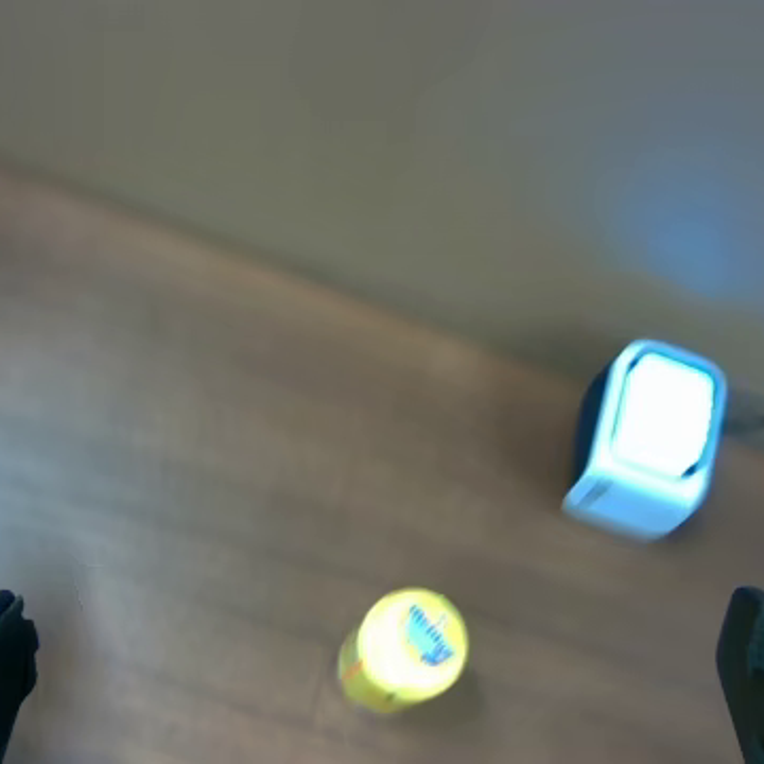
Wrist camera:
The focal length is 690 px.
> Vertical misalignment, gripper frame, to the can: how much and which way?
a. down by 212 mm b. up by 212 mm
a
> What is the lateral distance, with direction, from the gripper tips to the can (millimeters)?
Right by 13 mm.
> Measured only along the gripper's pointing direction, how far away from the fingertips is the can?
a. 83 mm b. 125 mm c. 281 mm d. 187 mm
d
